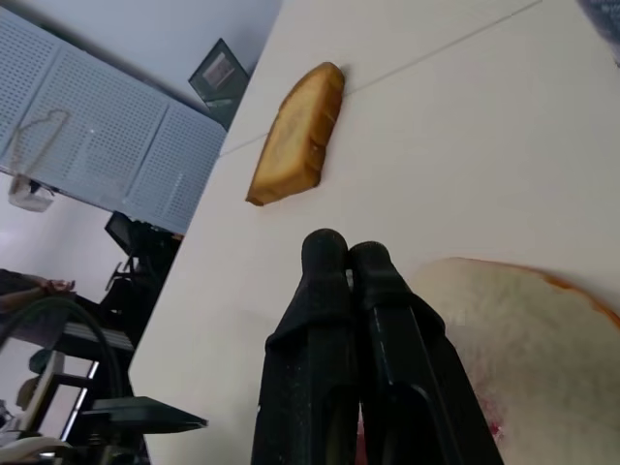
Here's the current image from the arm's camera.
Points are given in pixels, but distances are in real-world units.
- straight-line distance the spot at pixel (157, 119) to the spot at pixel (450, 314): 151.6 cm
- nearer of the spot at pixel (337, 247) and the spot at pixel (162, 300): The spot at pixel (337, 247)
- estimated depth of the spot at pixel (450, 314): 15.3 cm
- the spot at pixel (508, 396) distance to camera: 12.6 cm
- depth to the spot at pixel (33, 172): 128.1 cm
- the spot at pixel (157, 119) z distance from camera: 144.7 cm
